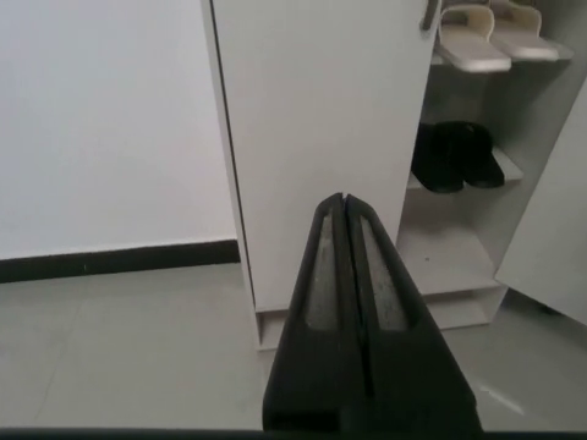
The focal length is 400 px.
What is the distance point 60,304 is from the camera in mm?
996

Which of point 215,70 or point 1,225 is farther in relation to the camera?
point 1,225

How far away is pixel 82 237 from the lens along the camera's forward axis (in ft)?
3.231

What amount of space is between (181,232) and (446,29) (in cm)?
72.8

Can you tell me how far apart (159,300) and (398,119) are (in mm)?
737

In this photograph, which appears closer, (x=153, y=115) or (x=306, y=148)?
(x=306, y=148)

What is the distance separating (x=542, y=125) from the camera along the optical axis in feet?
2.213

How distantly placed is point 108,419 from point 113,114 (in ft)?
1.978

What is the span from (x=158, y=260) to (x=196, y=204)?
19.9 centimetres

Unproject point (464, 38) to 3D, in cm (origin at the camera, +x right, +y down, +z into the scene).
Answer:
(25.4, -27.0, 58.4)

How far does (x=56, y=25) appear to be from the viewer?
27.55 inches

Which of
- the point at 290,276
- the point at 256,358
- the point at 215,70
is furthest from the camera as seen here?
the point at 256,358

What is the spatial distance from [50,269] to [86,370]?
0.969ft

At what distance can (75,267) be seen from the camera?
102.5cm

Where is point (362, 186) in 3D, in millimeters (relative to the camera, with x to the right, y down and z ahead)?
(106, -52, 611)

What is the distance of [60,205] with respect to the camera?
0.923m

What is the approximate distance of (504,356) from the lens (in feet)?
2.881

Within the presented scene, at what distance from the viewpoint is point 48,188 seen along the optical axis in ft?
2.928

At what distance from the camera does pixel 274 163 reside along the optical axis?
0.560 metres

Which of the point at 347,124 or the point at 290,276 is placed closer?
the point at 347,124

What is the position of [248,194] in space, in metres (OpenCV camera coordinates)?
(-0.064, -0.037, 0.588)

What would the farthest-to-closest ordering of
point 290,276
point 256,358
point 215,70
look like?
point 256,358, point 290,276, point 215,70

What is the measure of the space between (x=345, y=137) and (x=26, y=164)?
2.274 ft
